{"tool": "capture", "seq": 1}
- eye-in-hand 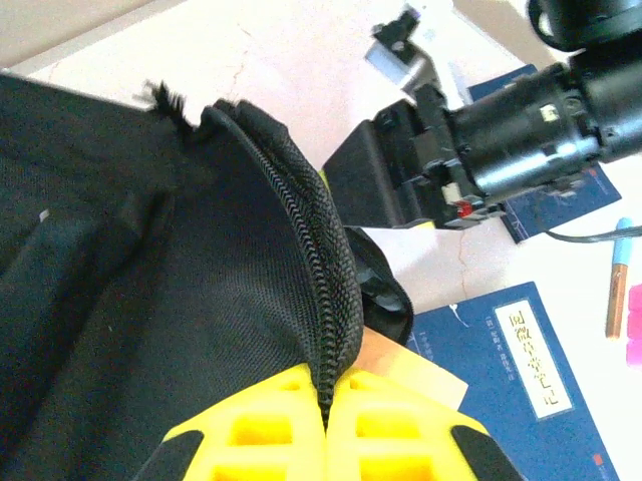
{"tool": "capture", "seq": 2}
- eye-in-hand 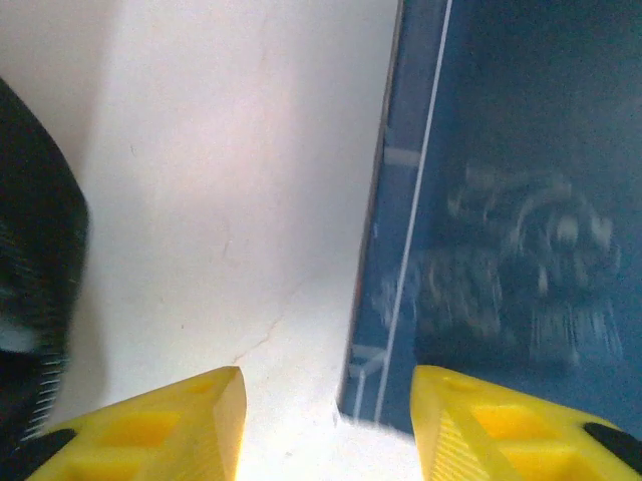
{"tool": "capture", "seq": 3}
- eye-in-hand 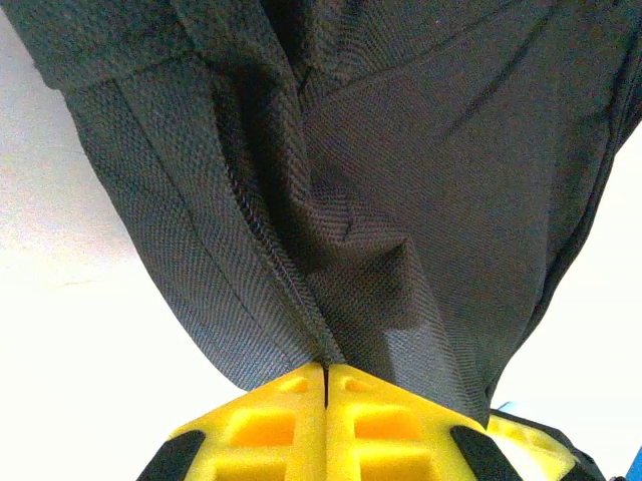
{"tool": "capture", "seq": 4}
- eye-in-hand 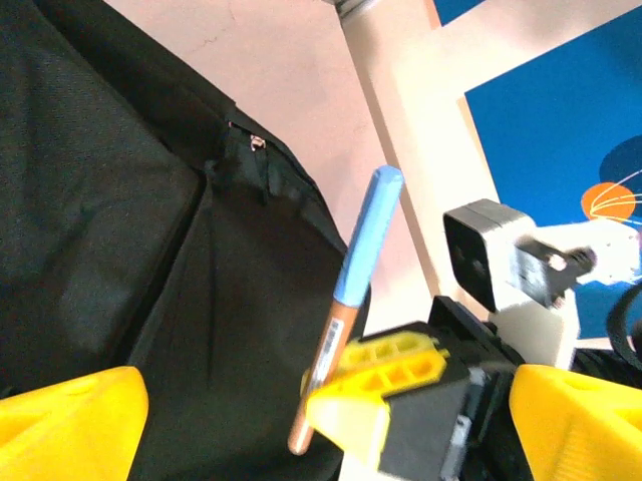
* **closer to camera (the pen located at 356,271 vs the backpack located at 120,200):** pen
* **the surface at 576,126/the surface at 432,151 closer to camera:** surface at 576,126
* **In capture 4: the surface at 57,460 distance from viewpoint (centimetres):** 7
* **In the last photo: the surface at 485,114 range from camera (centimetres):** 61
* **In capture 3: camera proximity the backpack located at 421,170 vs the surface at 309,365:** surface at 309,365
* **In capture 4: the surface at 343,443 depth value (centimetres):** 17
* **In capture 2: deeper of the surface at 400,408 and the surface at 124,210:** surface at 124,210
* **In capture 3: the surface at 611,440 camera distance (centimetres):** 58
